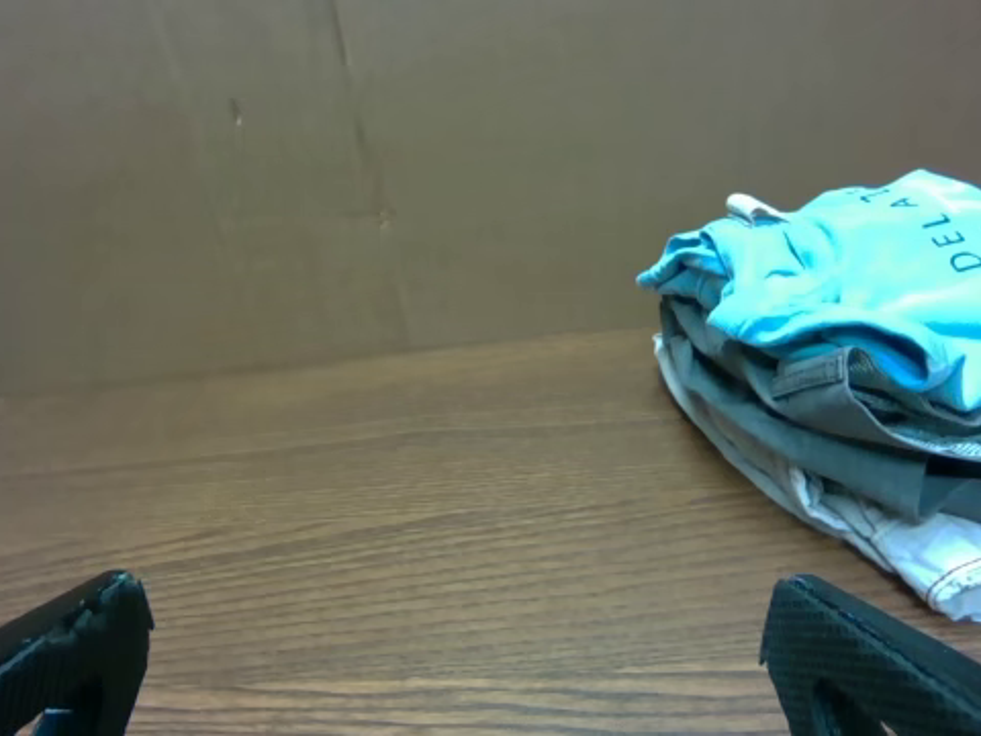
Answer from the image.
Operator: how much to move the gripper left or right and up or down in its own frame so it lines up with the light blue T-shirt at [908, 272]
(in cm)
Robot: Go 24.4 cm right and 3.1 cm down.
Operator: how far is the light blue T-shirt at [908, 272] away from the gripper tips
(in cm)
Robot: It measures 36.9 cm.
